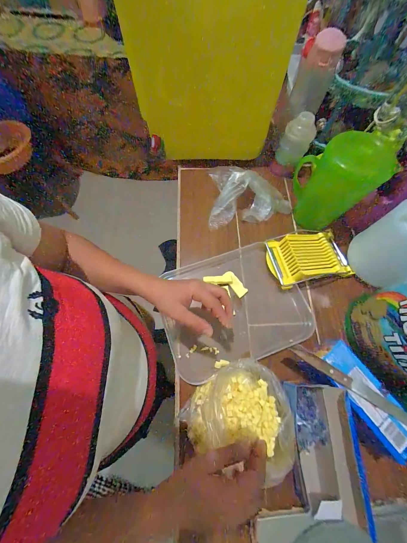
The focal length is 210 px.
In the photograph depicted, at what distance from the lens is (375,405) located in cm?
34.5

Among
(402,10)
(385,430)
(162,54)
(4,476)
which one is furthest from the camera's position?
(402,10)

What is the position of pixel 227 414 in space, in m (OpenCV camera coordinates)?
(0.040, 0.240, 0.356)

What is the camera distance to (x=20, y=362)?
7.16 inches

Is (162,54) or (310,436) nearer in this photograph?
(162,54)

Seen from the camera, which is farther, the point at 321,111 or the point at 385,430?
the point at 321,111

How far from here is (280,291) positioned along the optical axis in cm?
49.5

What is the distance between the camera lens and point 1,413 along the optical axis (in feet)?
0.54

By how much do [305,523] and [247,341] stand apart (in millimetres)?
565

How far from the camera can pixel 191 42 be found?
0.842ft

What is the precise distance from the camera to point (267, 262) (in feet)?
1.63

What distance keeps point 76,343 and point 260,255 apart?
0.41 metres

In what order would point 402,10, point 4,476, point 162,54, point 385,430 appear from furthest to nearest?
1. point 402,10
2. point 385,430
3. point 162,54
4. point 4,476

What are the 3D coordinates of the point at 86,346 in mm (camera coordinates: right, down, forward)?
(-127, 82, 230)

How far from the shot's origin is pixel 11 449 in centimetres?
17.0

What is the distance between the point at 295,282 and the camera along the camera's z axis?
0.47 m

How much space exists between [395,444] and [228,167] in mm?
662

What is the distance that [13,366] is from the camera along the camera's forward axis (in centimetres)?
17.7

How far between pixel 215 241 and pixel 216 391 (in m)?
0.34

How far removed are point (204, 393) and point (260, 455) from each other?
0.479 ft

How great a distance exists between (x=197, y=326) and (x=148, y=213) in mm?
359

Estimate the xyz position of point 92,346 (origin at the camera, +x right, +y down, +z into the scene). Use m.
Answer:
(-0.123, 0.084, 0.235)

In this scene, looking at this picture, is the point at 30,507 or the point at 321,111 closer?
the point at 30,507
